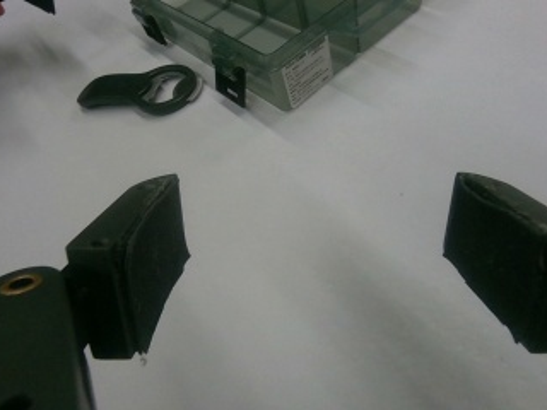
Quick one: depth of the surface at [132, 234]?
7.3 centimetres
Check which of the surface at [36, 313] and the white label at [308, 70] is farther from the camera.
the white label at [308, 70]
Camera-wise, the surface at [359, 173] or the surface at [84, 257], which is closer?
the surface at [84, 257]
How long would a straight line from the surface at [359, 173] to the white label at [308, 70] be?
7.0 centimetres
